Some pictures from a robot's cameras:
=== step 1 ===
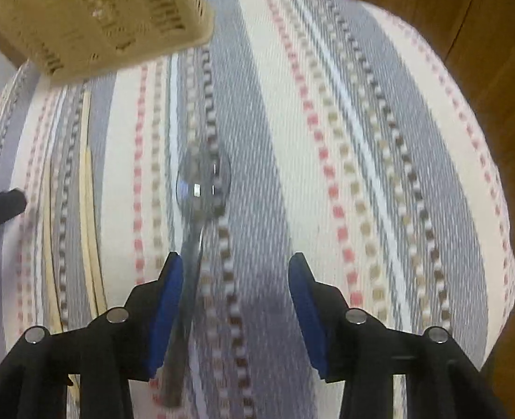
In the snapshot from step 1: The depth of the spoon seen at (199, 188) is 177 millimetres.
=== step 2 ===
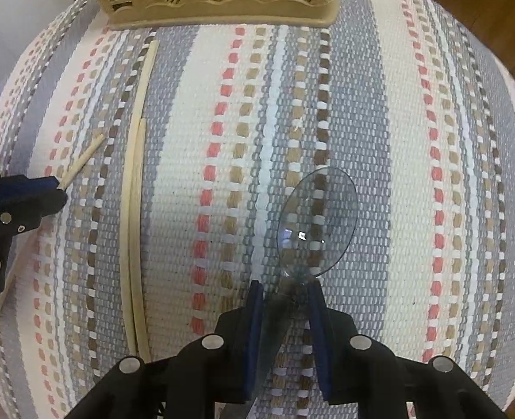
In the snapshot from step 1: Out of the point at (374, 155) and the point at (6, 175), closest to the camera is the point at (374, 155).
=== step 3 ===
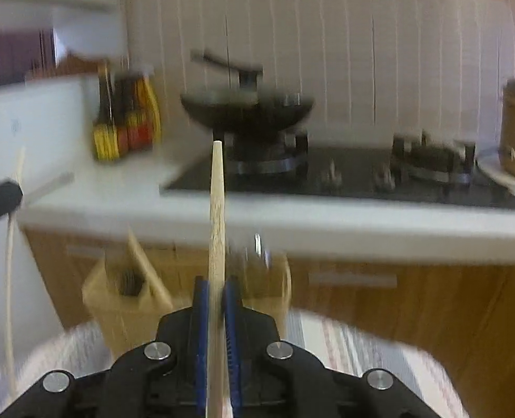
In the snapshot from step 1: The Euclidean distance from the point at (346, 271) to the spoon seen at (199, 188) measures 102 millimetres.
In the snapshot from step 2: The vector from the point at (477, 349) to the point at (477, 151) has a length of 127 millimetres.
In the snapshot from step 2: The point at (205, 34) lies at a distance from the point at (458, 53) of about 191 millimetres.
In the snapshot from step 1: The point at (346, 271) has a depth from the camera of 154 millimetres.
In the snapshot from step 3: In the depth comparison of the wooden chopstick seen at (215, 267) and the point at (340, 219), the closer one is the wooden chopstick seen at (215, 267).
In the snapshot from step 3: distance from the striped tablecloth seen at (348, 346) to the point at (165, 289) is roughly 233 millimetres
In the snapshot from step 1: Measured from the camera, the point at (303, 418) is 132 millimetres away.
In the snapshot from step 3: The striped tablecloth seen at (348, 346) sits 368 millimetres from the camera.
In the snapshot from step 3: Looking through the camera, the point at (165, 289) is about 310 millimetres away.
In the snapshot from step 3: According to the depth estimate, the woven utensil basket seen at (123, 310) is 255 millimetres from the camera.
